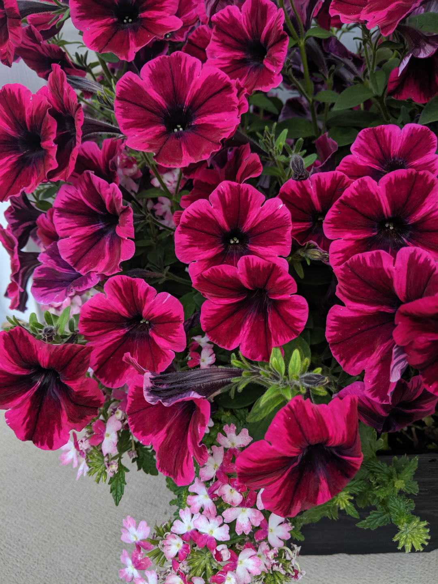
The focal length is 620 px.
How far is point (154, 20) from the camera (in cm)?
34.2
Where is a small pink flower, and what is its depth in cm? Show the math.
Pixel: (244, 515)
Endpoints: (236, 533), (255, 493)
Apparent size = √((255 - 236)² + (533 - 493)²) = 44 px
Actual size ≈ 2.4 cm
Depth = focal length · actual size / apparent size = 620 · 2.4 / 44 = 33.8 cm
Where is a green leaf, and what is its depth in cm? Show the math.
Pixel: (353, 97)
Endpoints: (333, 106), (371, 89)
Apparent size = √((371 - 333)² + (106 - 89)²) = 42 px
Actual size ≈ 2.6 cm
Depth = focal length · actual size / apparent size = 620 · 2.6 / 42 = 38.4 cm
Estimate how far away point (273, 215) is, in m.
0.312
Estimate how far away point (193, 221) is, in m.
0.316
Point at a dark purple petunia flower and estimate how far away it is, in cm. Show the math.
Pixel: (63, 121)
Endpoints: (58, 65), (66, 180)
Apparent size = √((66 - 58)² + (180 - 65)²) = 115 px
Actual size ≈ 6.4 cm
Depth = focal length · actual size / apparent size = 620 · 6.4 / 115 = 34.5 cm
